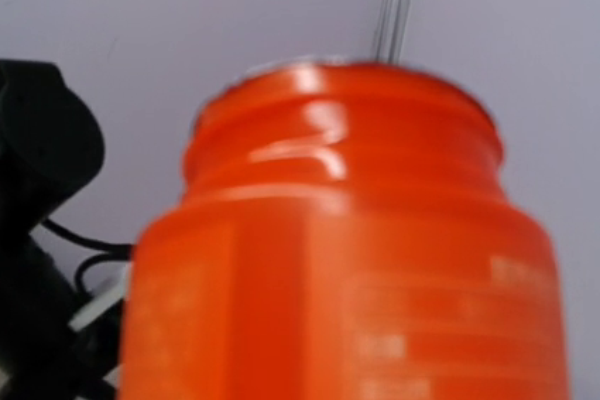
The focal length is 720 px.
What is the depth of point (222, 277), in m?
0.064
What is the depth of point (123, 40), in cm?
86.6
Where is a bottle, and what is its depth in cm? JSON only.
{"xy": [345, 297], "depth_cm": 6.0}
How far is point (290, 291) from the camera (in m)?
0.061
